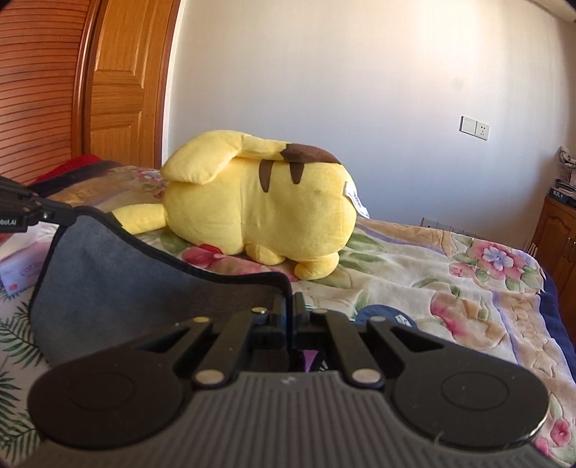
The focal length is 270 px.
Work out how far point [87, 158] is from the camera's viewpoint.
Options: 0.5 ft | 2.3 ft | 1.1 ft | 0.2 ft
2.3 ft
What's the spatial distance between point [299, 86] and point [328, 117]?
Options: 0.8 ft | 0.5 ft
0.8 ft
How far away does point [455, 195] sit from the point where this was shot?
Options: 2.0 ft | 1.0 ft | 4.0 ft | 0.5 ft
4.0 ft
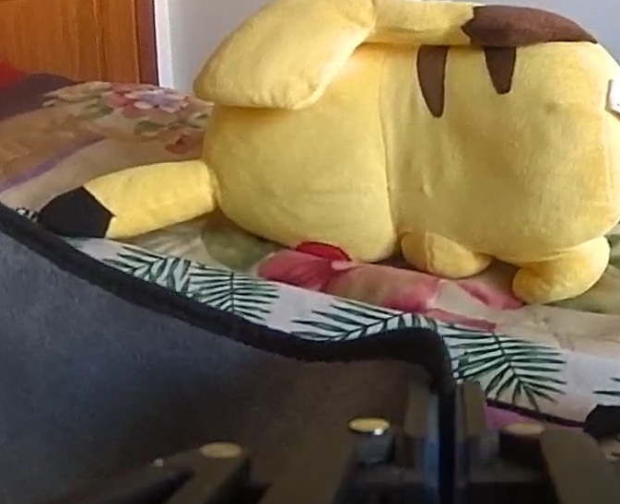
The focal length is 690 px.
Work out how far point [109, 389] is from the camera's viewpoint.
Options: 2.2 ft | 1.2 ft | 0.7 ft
0.7 ft
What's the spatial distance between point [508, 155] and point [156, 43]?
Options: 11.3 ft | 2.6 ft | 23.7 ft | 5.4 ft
5.4 ft
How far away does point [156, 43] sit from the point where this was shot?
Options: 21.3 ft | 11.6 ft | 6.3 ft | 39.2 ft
6.3 ft
